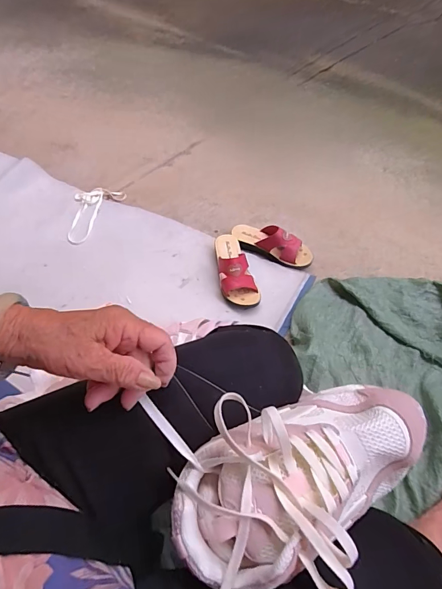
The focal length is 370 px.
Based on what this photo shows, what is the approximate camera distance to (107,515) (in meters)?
0.313

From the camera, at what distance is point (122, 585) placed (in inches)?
11.00

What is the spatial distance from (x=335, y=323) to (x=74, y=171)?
0.984 metres

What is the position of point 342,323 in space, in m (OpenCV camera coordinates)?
(0.289, 0.068, 0.868)

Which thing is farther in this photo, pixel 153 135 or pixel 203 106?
pixel 203 106

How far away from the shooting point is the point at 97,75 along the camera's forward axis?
1.683m

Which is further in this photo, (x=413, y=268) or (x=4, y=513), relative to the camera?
(x=413, y=268)

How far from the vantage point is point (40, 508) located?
261mm

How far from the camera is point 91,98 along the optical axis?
5.047 feet

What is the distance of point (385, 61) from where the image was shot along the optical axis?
1698 millimetres

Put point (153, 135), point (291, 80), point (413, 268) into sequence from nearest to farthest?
point (413, 268), point (153, 135), point (291, 80)

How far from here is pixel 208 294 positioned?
92.1 centimetres

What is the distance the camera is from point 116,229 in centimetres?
107.3

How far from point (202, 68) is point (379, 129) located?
891 millimetres

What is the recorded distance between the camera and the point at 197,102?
153.5 centimetres

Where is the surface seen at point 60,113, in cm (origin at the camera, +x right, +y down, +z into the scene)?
(-62.9, -70.8, 144.9)

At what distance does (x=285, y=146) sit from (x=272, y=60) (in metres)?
0.742

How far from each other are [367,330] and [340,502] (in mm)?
612

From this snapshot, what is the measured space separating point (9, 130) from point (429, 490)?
5.480ft

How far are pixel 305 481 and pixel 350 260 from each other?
0.794 meters

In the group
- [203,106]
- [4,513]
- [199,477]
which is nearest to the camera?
[4,513]

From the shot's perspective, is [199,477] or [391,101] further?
[391,101]

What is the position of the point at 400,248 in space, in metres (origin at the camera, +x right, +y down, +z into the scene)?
(0.505, -0.130, 1.024)
